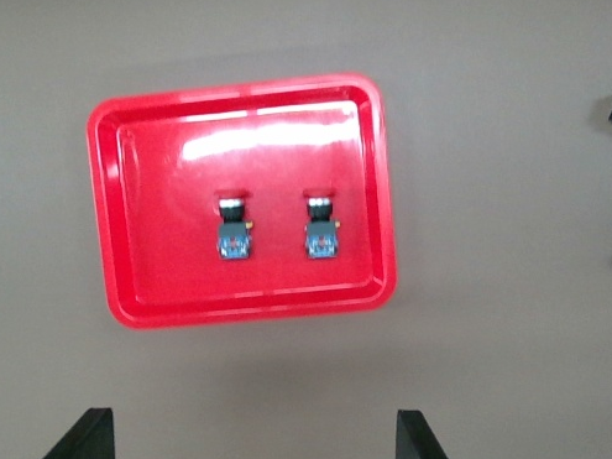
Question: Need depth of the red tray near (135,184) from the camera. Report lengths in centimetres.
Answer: 55.7 centimeters

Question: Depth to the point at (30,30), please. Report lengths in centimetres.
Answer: 54.6 centimeters

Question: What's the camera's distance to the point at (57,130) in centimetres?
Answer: 55.3 centimeters

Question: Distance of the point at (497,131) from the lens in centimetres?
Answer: 55.5 centimeters

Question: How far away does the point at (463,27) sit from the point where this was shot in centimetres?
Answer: 54.8 centimeters

